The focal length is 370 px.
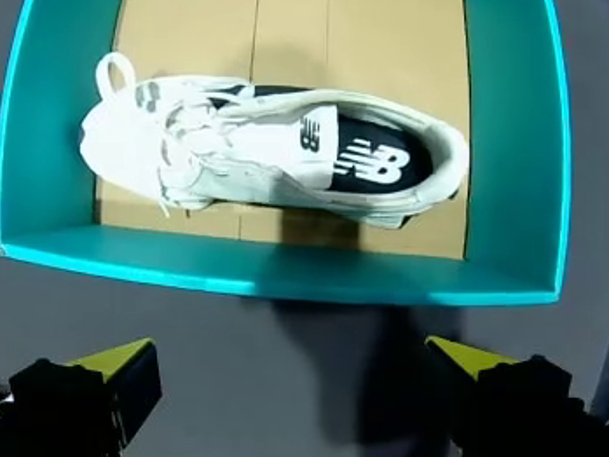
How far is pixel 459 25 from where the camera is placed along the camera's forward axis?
0.312 m

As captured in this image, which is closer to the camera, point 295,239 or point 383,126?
point 383,126

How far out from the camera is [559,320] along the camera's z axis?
1.139 feet

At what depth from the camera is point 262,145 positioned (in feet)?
0.731

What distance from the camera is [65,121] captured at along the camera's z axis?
247 millimetres

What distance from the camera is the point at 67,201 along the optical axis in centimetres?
26.4

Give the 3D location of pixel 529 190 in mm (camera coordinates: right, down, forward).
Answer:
(164, -26, 233)

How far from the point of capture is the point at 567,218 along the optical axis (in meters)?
0.196

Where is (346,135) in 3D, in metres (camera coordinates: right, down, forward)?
(0.031, -0.069, 0.267)

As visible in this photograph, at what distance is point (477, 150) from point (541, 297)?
0.542ft

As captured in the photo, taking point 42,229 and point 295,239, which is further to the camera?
point 295,239

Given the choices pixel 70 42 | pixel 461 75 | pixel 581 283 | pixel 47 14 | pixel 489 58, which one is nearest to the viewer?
pixel 47 14

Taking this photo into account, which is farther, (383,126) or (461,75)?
(461,75)

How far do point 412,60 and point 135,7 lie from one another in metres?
0.281

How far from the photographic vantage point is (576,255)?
13.48 inches

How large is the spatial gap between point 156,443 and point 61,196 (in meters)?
0.280

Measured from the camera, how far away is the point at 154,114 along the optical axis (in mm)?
232

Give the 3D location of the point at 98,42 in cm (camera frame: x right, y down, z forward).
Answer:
(-19.0, -17.2, 27.4)

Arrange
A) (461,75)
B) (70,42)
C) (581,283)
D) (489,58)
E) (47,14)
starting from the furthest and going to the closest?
(581,283) → (461,75) → (489,58) → (70,42) → (47,14)

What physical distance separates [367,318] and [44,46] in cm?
35.5

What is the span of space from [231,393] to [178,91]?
278 mm

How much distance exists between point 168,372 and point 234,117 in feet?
0.836

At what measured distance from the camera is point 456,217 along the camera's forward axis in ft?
1.076
